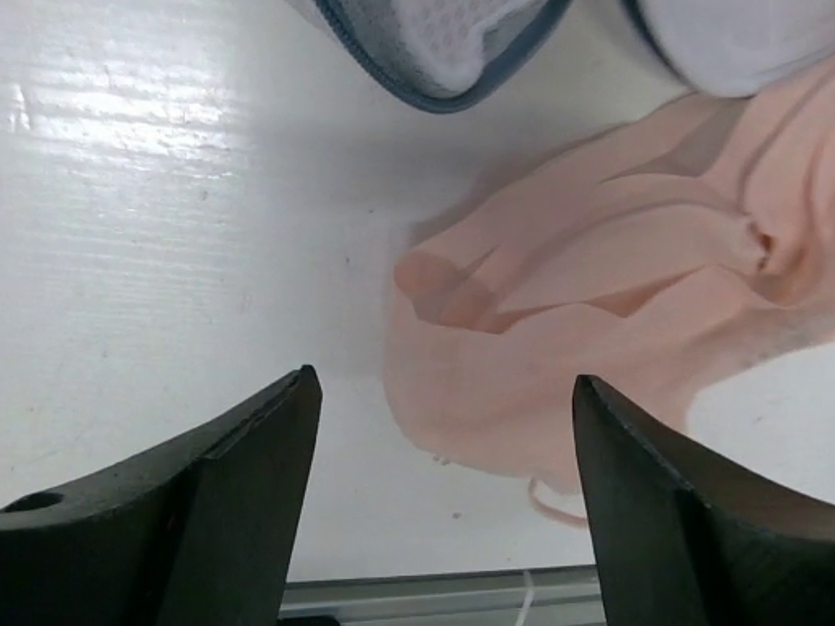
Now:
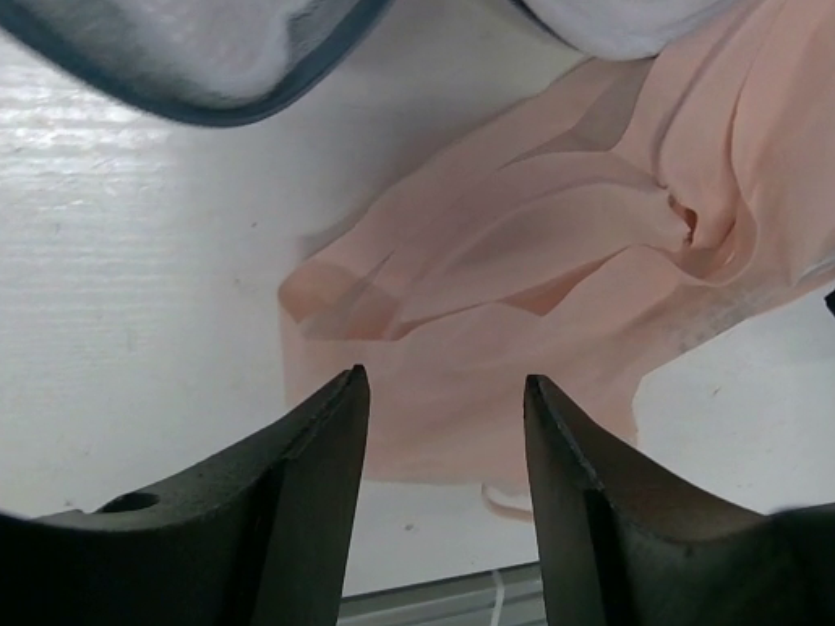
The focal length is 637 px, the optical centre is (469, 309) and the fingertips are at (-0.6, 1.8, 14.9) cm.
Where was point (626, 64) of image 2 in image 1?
[725, 101]
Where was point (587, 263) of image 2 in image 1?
[668, 276]
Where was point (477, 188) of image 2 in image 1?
[576, 198]
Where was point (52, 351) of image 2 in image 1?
[177, 305]
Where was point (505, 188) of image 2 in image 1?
[603, 201]
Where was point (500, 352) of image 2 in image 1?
[579, 350]
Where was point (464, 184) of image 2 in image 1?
[564, 193]
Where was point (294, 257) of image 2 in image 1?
[403, 242]
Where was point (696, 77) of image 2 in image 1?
[788, 118]
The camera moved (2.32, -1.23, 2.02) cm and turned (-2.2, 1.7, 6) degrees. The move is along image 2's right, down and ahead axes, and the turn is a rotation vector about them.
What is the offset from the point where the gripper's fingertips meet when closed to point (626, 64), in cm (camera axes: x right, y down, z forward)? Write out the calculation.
In image 1: (725, 101)
Lens distortion: small
With the camera's turn undone = (725, 101) rotated by (2.2, -1.7, -6) degrees = (682, 51)
Disparity in x = 682 − 626 = 56 px
Pixels from centre = 682 − 469 = 213 px
Depth = (focal length × move right − pixels from centre × move ahead) ÷ disparity = (637 × 2.32 − 213 × 2.02) ÷ 56 = (1477.84 − 430.26) ÷ 56 = 1047.58 ÷ 56 = 18.7 cm
Right of the camera = (x − centre x) × depth ÷ focal length = (626 − 469) × 18.7 ÷ 637 = 4.6 cm
Down from the camera = (y − centre y) × depth ÷ focal length = (64 − 309) × 18.7 ÷ 637 = -7.2 cm
Offset = (right, down, depth) − fingertips = (4.6, -7.2, 18.7) − (-0.6, 1.8, 14.9) = (5.2, -9.0, 3.8) cm
Is that point where the fingertips would close? no
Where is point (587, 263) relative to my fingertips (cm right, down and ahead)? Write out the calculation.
In image 1: (668, 276)
Lens distortion: small
With the camera's turn undone = (668, 276) rotated by (2.2, -1.7, -6) degrees = (642, 232)
Disparity in x = 642 − 587 = 55 px
Pixels from centre = 642 − 469 = 173 px
Depth = (focal length × move right − pixels from centre × move ahead) ÷ disparity = (637 × 2.32 − 173 × 2.02) ÷ 55 = (1477.84 − 349.46) ÷ 55 = 1128.38 ÷ 55 = 20.5 cm
Right of the camera = (x − centre x) × depth ÷ focal length = (587 − 469) × 20.5 ÷ 637 = 3.8 cm
Down from the camera = (y − centre y) × depth ÷ focal length = (263 − 309) × 20.5 ÷ 637 = -1.5 cm
Offset = (right, down, depth) − fingertips = (3.8, -1.5, 20.5) − (-0.6, 1.8, 14.9) = (4.4, -3.3, 5.6) cm
Is that point where the fingertips would close? no
